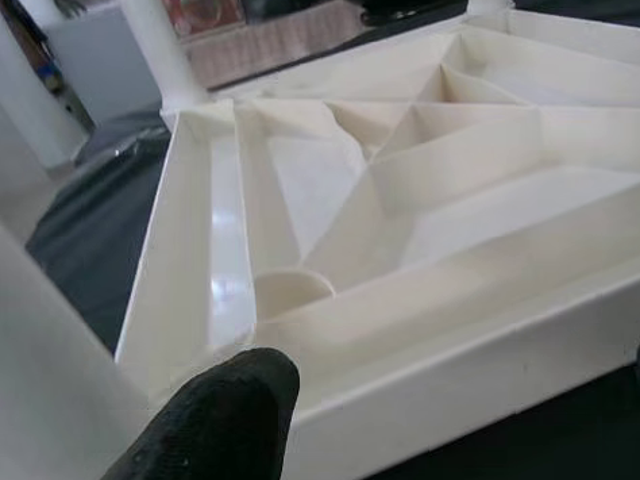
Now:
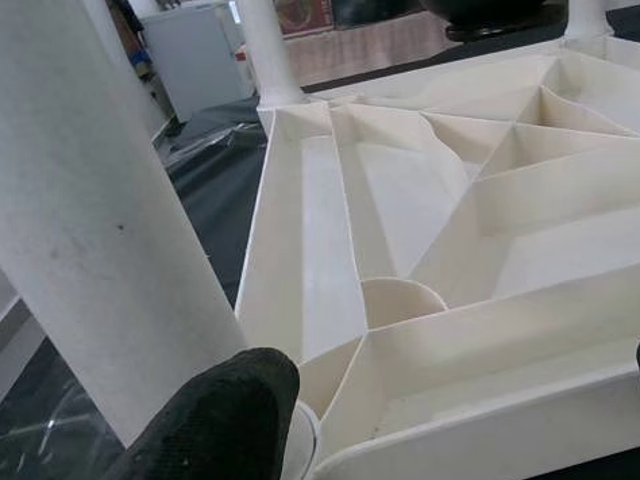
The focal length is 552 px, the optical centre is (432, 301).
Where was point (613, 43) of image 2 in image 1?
[514, 16]
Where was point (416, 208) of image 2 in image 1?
[322, 198]
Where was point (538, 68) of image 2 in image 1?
[438, 46]
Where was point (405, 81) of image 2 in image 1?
[310, 71]
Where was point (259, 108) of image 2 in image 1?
[163, 113]
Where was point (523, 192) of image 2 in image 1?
[422, 170]
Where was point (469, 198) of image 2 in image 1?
[368, 181]
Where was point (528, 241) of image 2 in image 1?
[432, 218]
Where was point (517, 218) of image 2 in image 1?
[420, 196]
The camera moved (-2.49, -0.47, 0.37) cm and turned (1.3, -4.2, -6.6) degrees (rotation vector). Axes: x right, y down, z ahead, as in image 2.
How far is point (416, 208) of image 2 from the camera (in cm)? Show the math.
Match in image 1: (322, 198)
Lens distortion: small
Corrected for the turn = (322, 198) rotated by (-1.3, 4.2, 6.6) degrees = (375, 202)
Disparity in x = 375 - 416 = -41 px
Pixels from centre = 375 - 432 = -57 px
Depth = (focal length · move right - pixels from centre · move ahead) / disparity = (552 · (-2.49) - (-57) · 0.37) / (-41) = (-1374.48 - (-21.09)) / (-41) = -1353.39 / (-41) = 33.0 cm
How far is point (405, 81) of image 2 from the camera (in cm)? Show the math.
Match in image 1: (310, 71)
Lens distortion: small
Corrected for the turn = (310, 71) rotated by (-1.3, 4.2, 6.6) degrees = (378, 78)
Disparity in x = 378 - 405 = -27 px
Pixels from centre = 378 - 432 = -54 px
Depth = (focal length · move right - pixels from centre · move ahead) / disparity = (552 · (-2.49) - (-54) · 0.37) / (-27) = (-1374.48 - (-19.98)) / (-27) = -1354.5 / (-27) = 50.2 cm
